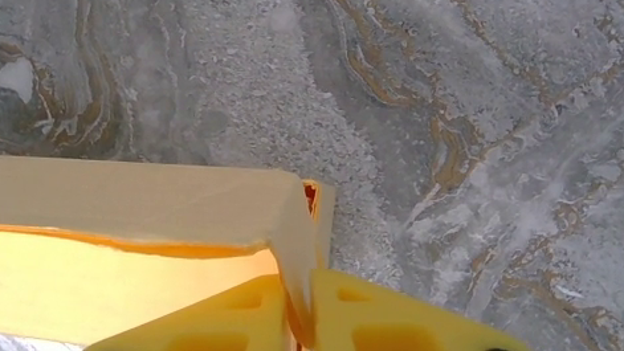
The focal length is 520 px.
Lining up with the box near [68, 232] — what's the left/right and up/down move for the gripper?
3.8 cm to the left, 1.6 cm up
